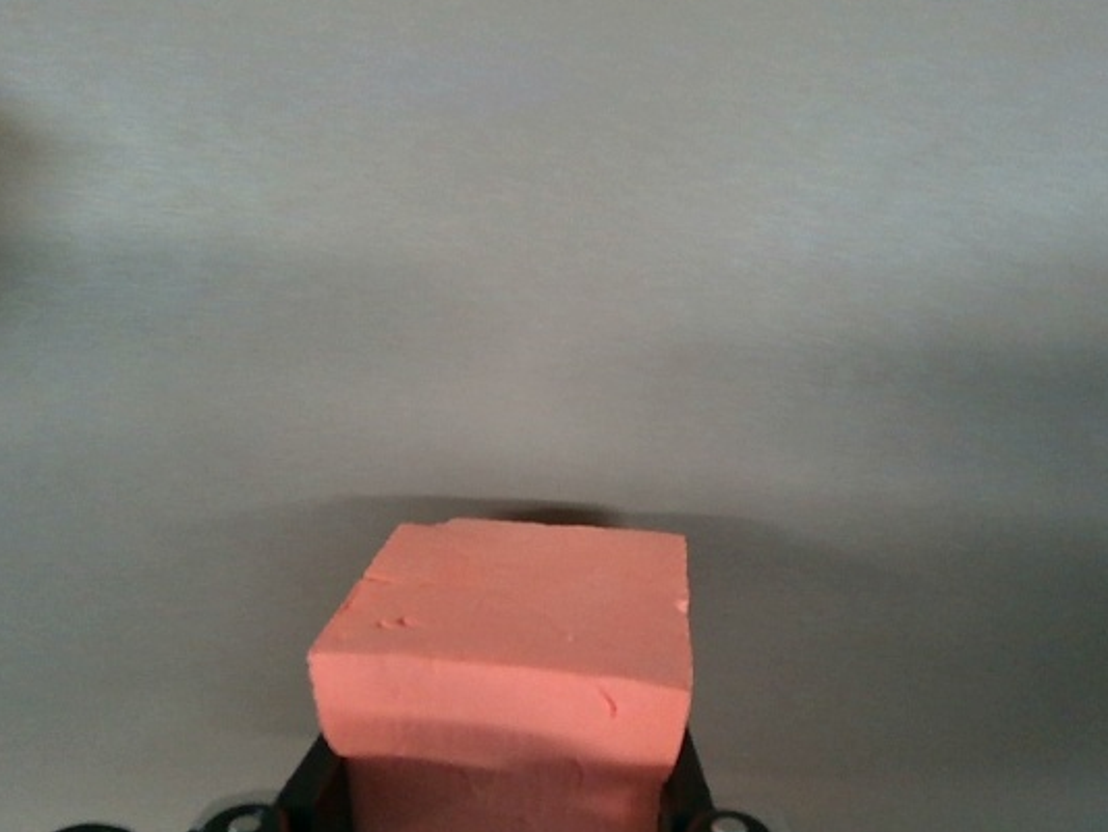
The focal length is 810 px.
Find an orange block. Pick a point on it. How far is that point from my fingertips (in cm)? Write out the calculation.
Where the fingertips would meet: pixel (507, 779), depth ≈ 16.4 cm
Orange block: pixel (503, 662), depth ≈ 12.6 cm
Forward = object depth - fingertip depth = 12.6 - 16.4 = -3.8 cm
Right of the fingertips ≈ 0.2 cm
Down from the fingertips ≈ -3.3 cm
Straight-line distance = √(forward² + right² + down²) = √((-3.8)² + 0.2² + (-3.3)²) = 5.0 cm
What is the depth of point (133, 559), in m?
0.209
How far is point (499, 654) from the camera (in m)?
0.128
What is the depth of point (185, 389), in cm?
19.8
